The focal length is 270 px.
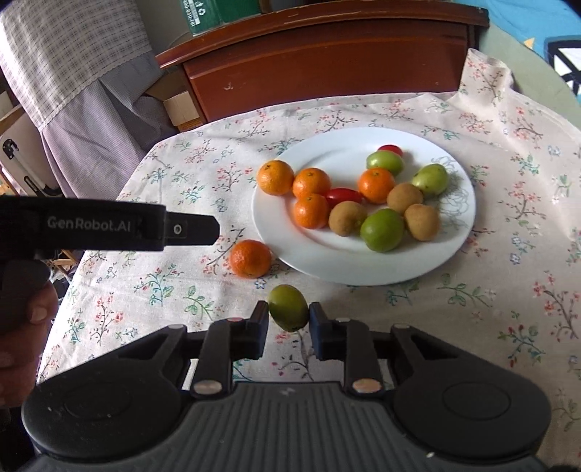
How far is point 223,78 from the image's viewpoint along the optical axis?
34.6 centimetres

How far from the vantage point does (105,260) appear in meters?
0.28

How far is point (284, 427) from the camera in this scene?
0.04 metres

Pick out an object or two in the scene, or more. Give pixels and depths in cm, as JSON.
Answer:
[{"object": "smooth oval green fruit", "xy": [289, 308], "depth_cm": 13.4}]

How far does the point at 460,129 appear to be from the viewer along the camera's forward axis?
272mm

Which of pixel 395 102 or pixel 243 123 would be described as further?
pixel 243 123

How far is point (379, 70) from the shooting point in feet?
1.01

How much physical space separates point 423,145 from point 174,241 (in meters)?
0.25

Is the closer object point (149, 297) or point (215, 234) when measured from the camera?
point (215, 234)

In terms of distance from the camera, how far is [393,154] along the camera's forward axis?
223mm

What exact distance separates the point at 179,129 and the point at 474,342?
667 millimetres

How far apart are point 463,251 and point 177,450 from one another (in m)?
0.21

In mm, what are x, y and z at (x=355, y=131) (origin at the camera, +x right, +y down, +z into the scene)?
(80, -130, 286)

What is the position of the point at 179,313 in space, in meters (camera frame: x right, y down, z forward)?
(-0.088, 0.058, 0.207)

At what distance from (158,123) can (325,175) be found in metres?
0.50

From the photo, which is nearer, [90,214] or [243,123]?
[90,214]

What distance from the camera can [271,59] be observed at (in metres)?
0.32

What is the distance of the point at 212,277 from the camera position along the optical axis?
223 millimetres
